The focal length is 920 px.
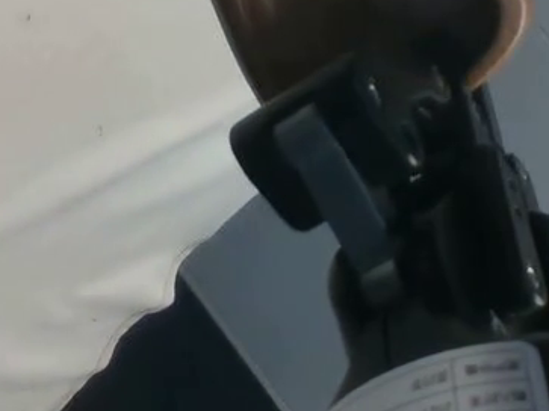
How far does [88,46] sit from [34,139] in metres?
0.084

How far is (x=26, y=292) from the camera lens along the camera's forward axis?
785 mm

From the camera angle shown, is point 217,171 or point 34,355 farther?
point 34,355

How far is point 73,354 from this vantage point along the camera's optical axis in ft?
3.214

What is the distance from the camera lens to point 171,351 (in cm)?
169.2

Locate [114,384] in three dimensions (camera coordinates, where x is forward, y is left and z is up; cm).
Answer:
(160.7, 27.6, -31.0)

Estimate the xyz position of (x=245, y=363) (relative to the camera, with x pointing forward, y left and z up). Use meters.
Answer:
(1.746, 0.054, -0.300)

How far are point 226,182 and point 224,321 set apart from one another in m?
0.952

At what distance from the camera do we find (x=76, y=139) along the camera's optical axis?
64.1 centimetres

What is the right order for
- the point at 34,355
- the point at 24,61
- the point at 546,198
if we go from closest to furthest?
the point at 24,61 < the point at 34,355 < the point at 546,198

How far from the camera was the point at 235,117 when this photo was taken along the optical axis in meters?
0.762

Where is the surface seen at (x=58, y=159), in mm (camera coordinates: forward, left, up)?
(647, 149, 32)

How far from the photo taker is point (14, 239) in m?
0.698

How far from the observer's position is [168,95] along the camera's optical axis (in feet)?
2.195

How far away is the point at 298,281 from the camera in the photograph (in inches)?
65.24

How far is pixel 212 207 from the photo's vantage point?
882 millimetres

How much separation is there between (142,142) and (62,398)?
19.33 inches

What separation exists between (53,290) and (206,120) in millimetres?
216

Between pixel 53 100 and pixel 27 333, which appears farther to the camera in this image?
pixel 27 333

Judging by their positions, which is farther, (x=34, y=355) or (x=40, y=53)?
(x=34, y=355)

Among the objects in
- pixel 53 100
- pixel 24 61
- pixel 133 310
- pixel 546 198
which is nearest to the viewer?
pixel 24 61

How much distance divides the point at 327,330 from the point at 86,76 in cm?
111.7

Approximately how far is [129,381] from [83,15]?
117.2cm
